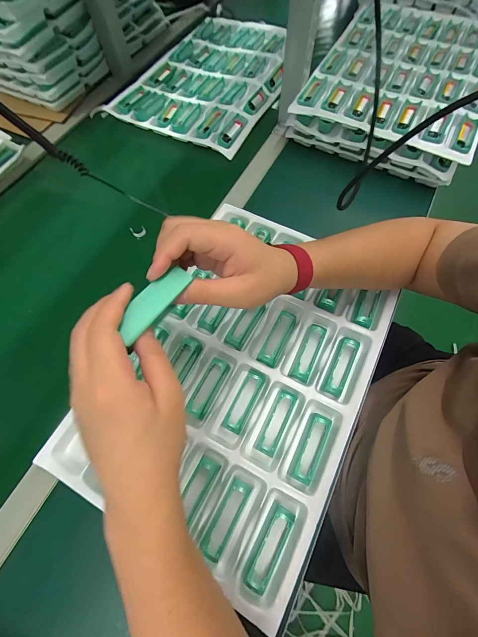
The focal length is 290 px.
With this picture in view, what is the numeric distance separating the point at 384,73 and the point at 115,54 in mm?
623

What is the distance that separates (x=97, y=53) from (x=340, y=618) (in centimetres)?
167.4

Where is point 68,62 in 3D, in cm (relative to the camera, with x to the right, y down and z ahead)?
(-37.7, -56.6, 64.0)

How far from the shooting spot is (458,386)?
0.280 meters

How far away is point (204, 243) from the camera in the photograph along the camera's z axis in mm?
231

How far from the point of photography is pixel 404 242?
0.352m

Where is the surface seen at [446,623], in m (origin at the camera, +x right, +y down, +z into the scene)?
(0.124, 0.181, 0.172)

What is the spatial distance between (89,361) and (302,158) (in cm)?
59.1

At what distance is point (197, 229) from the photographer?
22.7 centimetres

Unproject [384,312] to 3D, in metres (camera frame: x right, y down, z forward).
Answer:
(0.202, -0.008, 0.401)

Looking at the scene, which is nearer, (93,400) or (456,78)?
(93,400)

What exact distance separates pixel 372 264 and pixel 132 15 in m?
0.916

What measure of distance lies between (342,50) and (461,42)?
0.882 feet

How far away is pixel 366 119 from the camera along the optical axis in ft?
1.680

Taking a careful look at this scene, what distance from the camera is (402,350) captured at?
1.781 feet

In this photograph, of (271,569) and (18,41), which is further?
(18,41)

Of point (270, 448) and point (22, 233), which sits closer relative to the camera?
point (270, 448)

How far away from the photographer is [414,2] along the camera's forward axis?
716 mm

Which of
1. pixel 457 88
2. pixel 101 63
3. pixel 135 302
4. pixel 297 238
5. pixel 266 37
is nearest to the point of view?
pixel 135 302

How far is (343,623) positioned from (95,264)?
1211 millimetres

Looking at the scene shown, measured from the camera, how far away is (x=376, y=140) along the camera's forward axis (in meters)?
0.507

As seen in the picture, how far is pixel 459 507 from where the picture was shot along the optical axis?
0.199 metres

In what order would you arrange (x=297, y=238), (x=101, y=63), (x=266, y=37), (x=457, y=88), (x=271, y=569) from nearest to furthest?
(x=271, y=569)
(x=297, y=238)
(x=457, y=88)
(x=101, y=63)
(x=266, y=37)
